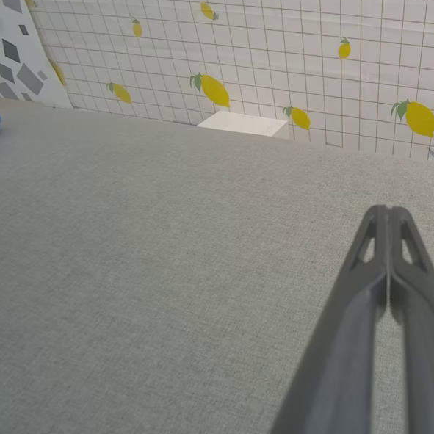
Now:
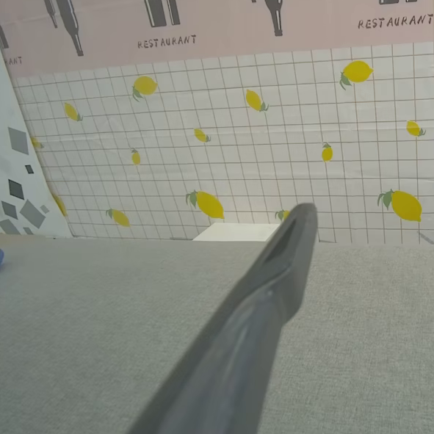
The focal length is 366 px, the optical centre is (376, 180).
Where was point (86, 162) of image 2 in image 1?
[83, 28]
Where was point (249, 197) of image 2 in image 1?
[256, 88]
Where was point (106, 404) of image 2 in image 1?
[114, 284]
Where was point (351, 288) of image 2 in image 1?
[366, 198]
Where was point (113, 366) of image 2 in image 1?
[120, 247]
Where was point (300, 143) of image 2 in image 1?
[316, 34]
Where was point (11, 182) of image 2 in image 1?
[5, 42]
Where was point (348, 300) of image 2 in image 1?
[363, 210]
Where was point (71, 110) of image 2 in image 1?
out of view
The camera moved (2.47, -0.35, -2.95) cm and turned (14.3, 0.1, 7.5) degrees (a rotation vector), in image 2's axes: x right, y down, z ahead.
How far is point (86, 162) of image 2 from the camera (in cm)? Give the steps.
Same point in image 1: (83, 28)
Lens distortion: too large to triangulate
Depth ≈ 109.1 cm
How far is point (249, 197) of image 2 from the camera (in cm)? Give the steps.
Same point in image 1: (256, 88)
Lens distortion: small
With the camera's turn undone = (256, 88) rotated by (-14.3, -0.1, -7.5) degrees = (253, 197)
Shift in x = 253 - 249 = 4 px, too small to triangulate
Depth ≈ 104.3 cm
